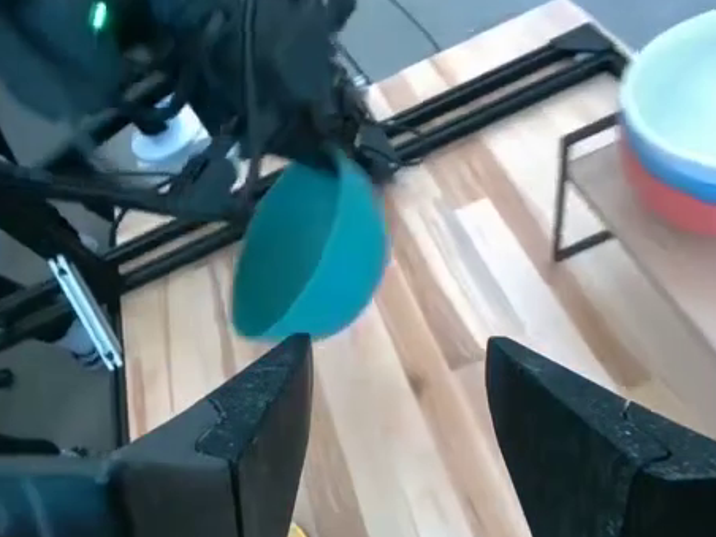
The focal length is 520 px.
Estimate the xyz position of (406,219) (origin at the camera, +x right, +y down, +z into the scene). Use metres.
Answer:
(0.060, -0.061, 0.642)

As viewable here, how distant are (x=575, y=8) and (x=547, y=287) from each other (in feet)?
1.523

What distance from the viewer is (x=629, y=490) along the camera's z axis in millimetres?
60

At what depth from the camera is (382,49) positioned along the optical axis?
204.9cm

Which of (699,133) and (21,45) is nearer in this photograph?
(21,45)

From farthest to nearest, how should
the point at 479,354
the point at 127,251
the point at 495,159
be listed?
the point at 127,251, the point at 495,159, the point at 479,354

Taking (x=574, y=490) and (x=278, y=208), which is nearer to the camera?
(x=574, y=490)

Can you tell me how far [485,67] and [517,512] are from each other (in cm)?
58.1

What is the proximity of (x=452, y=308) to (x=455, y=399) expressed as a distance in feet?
0.334

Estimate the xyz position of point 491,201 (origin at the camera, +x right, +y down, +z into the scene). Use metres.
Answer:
(0.161, -0.080, 0.620)

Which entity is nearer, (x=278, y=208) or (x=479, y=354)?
(x=278, y=208)

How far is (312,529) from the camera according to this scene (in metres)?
0.481

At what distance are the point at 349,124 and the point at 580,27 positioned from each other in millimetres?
355

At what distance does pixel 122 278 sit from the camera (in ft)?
2.337

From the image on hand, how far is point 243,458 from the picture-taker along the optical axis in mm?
61

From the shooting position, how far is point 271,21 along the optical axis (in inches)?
11.39

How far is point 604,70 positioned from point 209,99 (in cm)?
57.2

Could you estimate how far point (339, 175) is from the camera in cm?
38.9

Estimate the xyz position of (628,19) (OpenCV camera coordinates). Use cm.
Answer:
(96.4, -88.8, 183.1)

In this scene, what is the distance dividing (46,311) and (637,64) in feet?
2.470

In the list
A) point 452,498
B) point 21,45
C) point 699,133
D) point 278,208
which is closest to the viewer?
point 21,45

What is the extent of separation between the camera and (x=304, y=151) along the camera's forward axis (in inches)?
14.40

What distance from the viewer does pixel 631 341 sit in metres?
0.493
